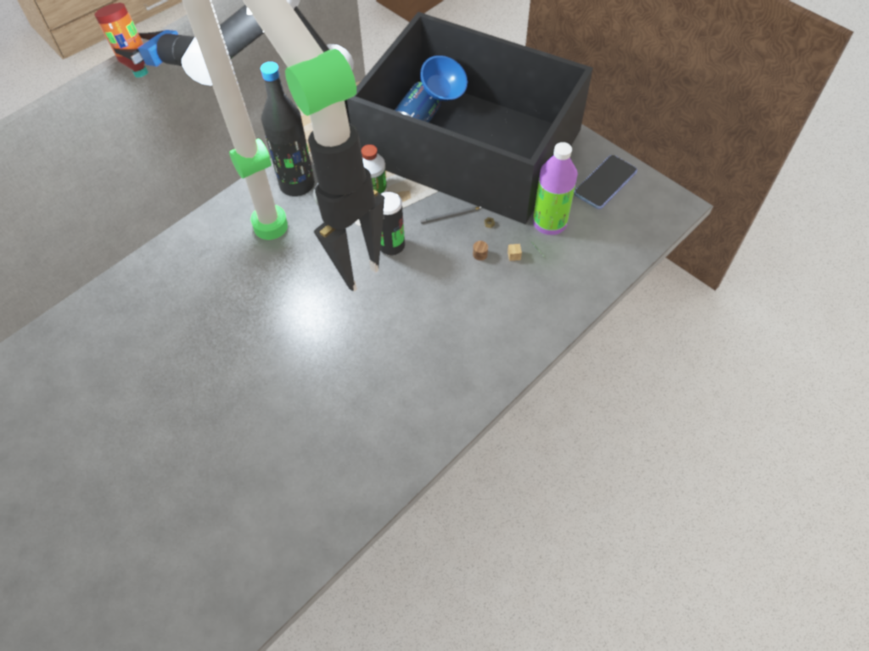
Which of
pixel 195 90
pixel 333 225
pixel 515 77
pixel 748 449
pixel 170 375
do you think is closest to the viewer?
pixel 333 225

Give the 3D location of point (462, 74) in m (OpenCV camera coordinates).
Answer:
(0.061, -0.542, 1.669)

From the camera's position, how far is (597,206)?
1585 millimetres

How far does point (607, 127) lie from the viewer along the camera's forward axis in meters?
2.166

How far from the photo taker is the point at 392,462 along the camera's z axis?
1.304 meters

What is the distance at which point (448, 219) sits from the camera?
5.187 ft

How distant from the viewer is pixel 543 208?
150.2 cm

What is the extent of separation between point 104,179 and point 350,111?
0.663m

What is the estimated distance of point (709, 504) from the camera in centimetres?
193.3

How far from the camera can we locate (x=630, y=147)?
2.150m

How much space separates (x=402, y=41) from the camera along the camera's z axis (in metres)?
1.625

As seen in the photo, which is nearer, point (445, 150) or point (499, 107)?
point (445, 150)

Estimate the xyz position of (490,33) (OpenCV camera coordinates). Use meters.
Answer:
(0.208, -1.093, 2.895)

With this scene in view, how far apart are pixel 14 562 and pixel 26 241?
2.691ft

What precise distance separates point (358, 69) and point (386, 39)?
2.377 ft

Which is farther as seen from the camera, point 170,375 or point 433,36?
point 433,36

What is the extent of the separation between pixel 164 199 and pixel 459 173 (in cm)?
86.7
